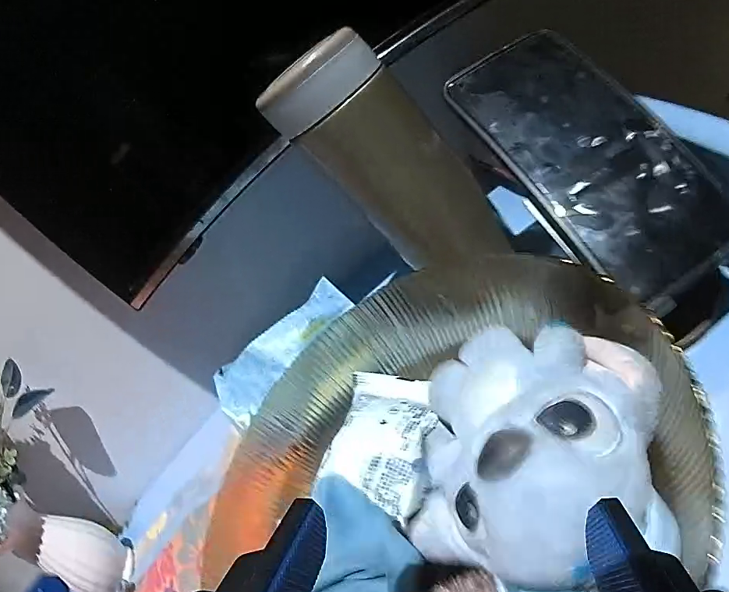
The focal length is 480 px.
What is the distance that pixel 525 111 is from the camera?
0.755 ft

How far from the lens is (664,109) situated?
0.207m

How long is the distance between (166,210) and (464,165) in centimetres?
21.8

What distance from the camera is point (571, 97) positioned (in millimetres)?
222

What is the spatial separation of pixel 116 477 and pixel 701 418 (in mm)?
641

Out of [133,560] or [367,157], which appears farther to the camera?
[133,560]

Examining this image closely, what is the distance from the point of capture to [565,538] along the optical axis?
0.121m

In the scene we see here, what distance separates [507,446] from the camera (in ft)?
0.462

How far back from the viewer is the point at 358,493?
0.729 feet

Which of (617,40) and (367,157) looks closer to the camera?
(367,157)

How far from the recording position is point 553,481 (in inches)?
5.01

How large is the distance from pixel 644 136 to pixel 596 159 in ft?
0.097

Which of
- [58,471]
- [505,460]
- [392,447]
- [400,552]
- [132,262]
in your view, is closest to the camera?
[505,460]

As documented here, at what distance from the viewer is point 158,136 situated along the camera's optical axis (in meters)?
0.319

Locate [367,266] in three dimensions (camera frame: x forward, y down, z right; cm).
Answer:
(49.0, -3.0, 0.3)

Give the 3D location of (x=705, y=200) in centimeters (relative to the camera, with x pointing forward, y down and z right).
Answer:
(17.9, -5.1, 15.2)

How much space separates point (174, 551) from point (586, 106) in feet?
1.608

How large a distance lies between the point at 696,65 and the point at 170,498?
2.598 ft

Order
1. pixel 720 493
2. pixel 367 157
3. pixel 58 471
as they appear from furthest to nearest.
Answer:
pixel 58 471 > pixel 367 157 > pixel 720 493

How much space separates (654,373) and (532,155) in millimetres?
124

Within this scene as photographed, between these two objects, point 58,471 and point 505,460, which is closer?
point 505,460

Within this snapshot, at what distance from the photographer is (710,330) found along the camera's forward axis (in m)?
0.200

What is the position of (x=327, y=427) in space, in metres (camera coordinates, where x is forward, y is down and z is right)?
(0.323, 0.090, -0.027)
